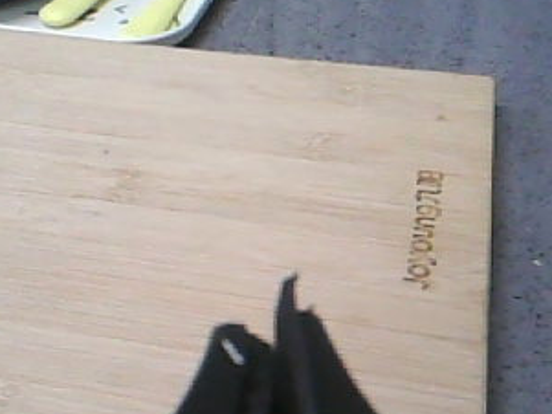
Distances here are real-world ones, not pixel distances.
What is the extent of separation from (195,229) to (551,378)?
0.435 ft

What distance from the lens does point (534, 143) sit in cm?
41.3

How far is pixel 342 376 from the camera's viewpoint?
0.322ft

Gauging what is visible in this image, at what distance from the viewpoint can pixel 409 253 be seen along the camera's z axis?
0.326m

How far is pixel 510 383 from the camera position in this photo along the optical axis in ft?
0.987

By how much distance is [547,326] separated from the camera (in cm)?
32.1

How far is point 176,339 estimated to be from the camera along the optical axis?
294 mm

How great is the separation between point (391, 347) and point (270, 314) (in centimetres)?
4.1

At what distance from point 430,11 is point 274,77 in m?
0.143

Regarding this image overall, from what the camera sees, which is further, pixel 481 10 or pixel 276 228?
pixel 481 10

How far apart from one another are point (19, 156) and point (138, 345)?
0.123 meters

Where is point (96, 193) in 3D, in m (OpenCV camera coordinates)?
(-0.071, -0.005, 0.355)

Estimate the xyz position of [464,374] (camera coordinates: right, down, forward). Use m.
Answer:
(0.057, 0.051, 0.282)

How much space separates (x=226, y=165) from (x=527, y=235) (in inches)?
4.83

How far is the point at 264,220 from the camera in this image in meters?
0.341

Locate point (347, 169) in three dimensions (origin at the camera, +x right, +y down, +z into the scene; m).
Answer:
(0.029, -0.015, 0.367)

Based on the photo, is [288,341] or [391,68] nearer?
[288,341]

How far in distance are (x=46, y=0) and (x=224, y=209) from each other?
9.84 inches

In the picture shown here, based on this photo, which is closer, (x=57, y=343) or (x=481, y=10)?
(x=57, y=343)

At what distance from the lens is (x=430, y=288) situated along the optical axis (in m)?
0.312

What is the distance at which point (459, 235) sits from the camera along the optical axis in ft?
1.097

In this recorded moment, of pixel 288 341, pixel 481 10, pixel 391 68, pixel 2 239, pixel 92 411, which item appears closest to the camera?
pixel 288 341

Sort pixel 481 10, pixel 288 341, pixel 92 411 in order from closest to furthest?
pixel 288 341, pixel 92 411, pixel 481 10
